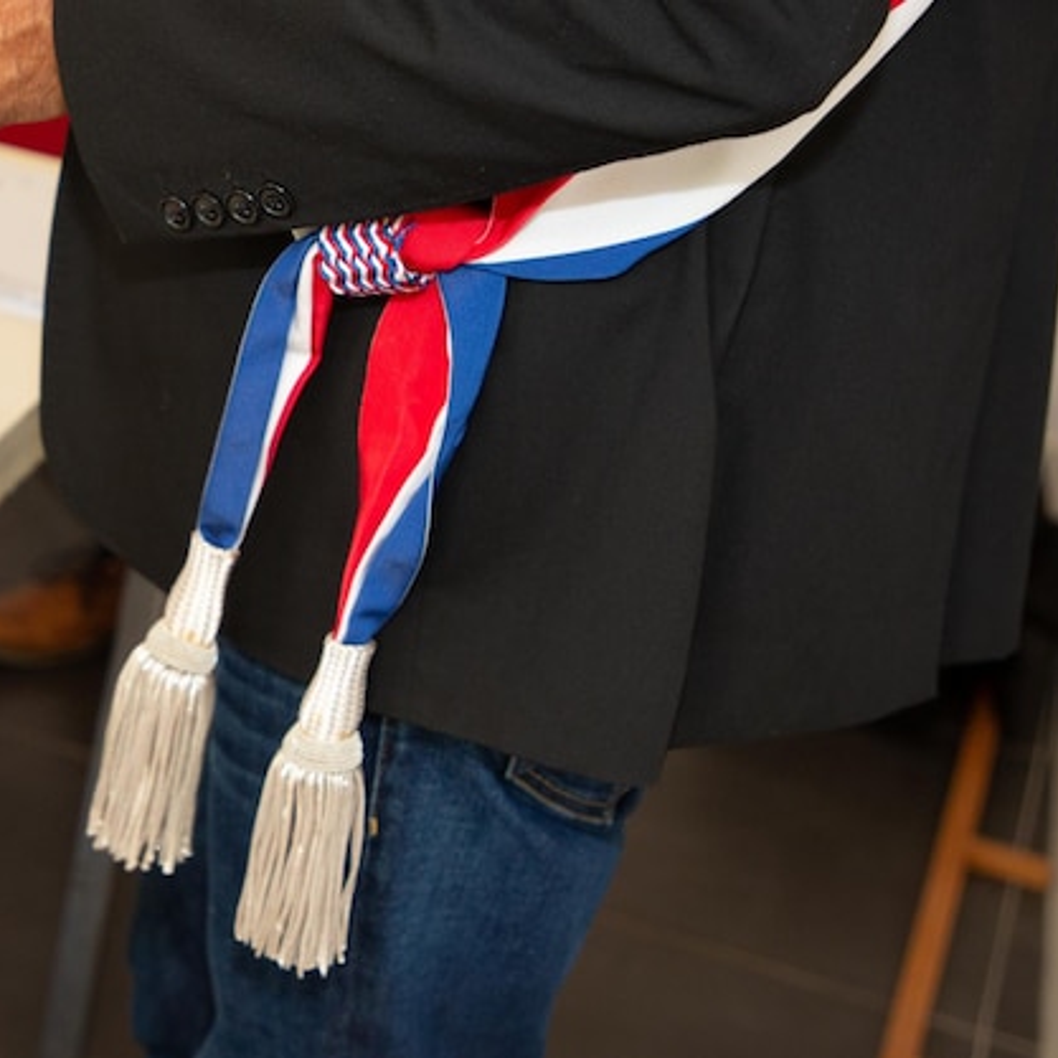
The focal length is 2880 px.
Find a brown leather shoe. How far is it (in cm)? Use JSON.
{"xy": [46, 615], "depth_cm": 249.3}
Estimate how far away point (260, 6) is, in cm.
113.0
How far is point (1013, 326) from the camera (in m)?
1.392
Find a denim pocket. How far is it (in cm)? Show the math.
Location: (572, 792)
Edge pixels: (506, 772), (627, 810)
Size in pixels = sqrt((627 - 506)**2 + (810 - 772)**2) = 127 px
Physical size ~ 5.9 cm
Distance from the camera = focal length * physical size / size in pixels = 2880 * 5.9 / 127 = 133.8 cm
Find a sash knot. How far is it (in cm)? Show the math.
Location: (366, 260)
Edge pixels: (318, 249), (432, 275)
Size in pixels = sqrt((432 - 318)**2 + (275 - 249)**2) = 117 px
Physical size ~ 4.9 cm
Distance from the camera = focal length * physical size / size in pixels = 2880 * 4.9 / 117 = 120.6 cm
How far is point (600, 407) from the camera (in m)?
1.231
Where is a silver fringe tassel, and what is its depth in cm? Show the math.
Location: (310, 825)
Edge pixels: (285, 967), (341, 643)
Size in pixels = sqrt((341 - 285)**2 + (967 - 643)**2) = 329 px
Physical size ~ 14.5 cm
Distance from the camera = focal length * physical size / size in pixels = 2880 * 14.5 / 329 = 126.9 cm
